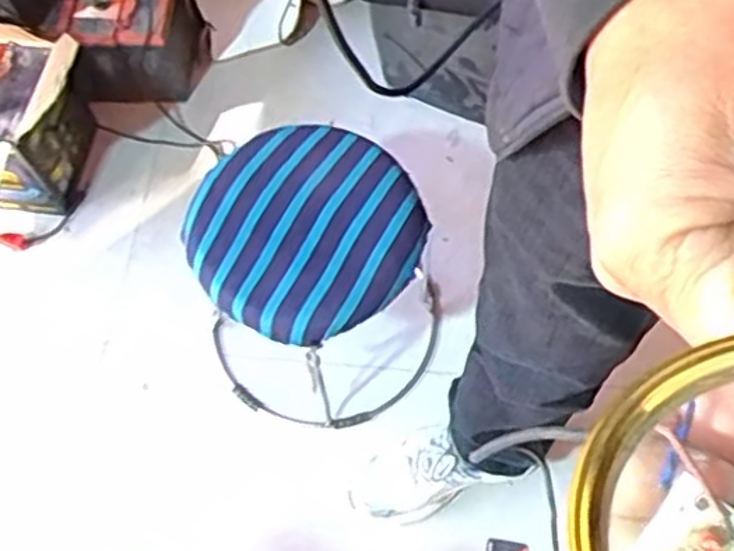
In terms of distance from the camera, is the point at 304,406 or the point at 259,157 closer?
the point at 259,157

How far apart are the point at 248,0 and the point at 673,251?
56.11 inches

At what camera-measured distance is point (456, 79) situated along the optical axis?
136.1 centimetres

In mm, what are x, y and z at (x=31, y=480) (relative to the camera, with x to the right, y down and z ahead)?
(-465, 284, 1186)

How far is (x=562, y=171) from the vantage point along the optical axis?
536 millimetres

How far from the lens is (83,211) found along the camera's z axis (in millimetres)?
1353

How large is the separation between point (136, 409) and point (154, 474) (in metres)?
0.102

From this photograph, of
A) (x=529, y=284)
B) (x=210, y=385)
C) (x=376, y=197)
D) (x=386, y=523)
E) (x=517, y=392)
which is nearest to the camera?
(x=529, y=284)

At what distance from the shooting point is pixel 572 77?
0.242 meters

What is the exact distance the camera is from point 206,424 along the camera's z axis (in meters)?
1.218

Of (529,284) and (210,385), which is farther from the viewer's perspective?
(210,385)

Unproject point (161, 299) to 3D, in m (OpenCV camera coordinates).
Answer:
(-0.311, 0.037, 1.287)

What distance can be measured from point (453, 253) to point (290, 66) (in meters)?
0.477

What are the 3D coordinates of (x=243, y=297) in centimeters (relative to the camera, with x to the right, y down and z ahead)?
(-14.2, 2.5, 97.4)

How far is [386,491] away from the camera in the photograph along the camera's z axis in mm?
1131

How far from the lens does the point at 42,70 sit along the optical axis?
1.242 meters

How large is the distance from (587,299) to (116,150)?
1001 mm

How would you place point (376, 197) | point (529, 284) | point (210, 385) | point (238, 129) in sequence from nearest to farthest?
point (529, 284) → point (376, 197) → point (210, 385) → point (238, 129)

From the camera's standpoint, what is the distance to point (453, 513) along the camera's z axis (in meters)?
1.142

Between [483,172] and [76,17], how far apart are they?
693mm

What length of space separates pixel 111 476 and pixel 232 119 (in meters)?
0.622

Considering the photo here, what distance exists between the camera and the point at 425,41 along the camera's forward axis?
1.358 metres

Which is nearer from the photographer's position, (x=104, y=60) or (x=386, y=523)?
(x=386, y=523)
